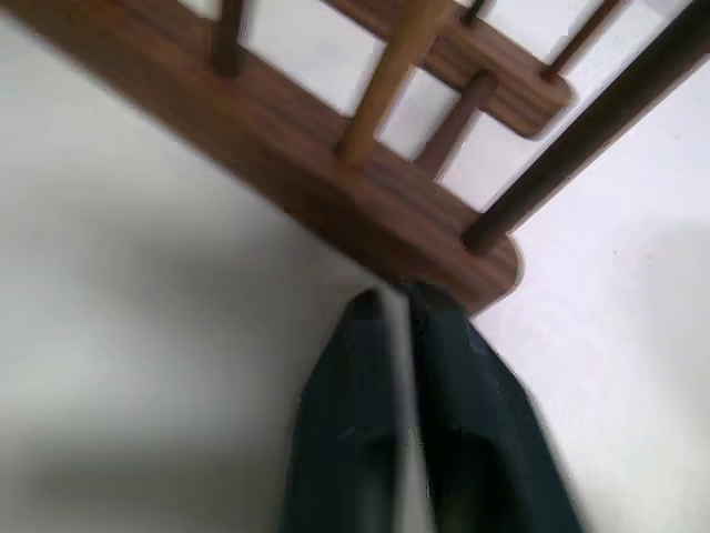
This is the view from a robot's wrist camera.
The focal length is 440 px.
Give the depth of pixel (411, 199) relative to the camera. Give it in inches. Write numbers in words.

four inches

Pixel (292, 92) — depth in inches? Write numbers in words.

four inches

Pixel (68, 20) — depth in inches? Write numbers in words.

four inches

What distance is pixel (176, 18) from the camera at in inches? Write numbers in words.

four inches

Distance from camera to pixel (214, 31): does it exceed 6 inches?

nope

Report the depth value at pixel (179, 315). Give it in inches. Write numbers in words.

four inches

Roughly how far is pixel (411, 199) from pixel (68, 20) in the actual scene in inches? Write numbers in words.

four inches

